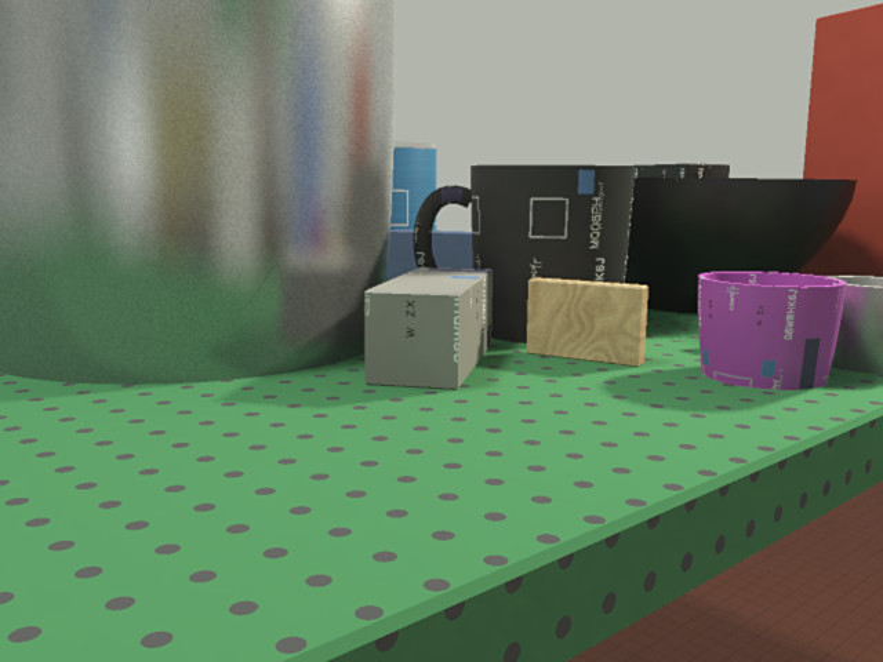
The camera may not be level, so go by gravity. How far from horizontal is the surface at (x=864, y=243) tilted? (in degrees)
90
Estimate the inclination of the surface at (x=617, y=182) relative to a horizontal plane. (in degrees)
88
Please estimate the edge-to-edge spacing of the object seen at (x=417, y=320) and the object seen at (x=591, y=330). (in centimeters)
2
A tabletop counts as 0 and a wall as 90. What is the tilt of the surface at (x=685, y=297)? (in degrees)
43
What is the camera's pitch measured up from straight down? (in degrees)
80
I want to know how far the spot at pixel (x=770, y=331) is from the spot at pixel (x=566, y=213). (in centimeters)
12
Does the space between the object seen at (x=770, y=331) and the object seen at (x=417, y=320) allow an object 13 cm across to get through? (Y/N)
N.
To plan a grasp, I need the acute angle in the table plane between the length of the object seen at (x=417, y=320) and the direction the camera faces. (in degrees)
11
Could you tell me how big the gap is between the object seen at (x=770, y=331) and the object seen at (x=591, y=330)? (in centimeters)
2
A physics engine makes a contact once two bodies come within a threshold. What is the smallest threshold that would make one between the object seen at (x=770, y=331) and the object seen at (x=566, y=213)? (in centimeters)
6
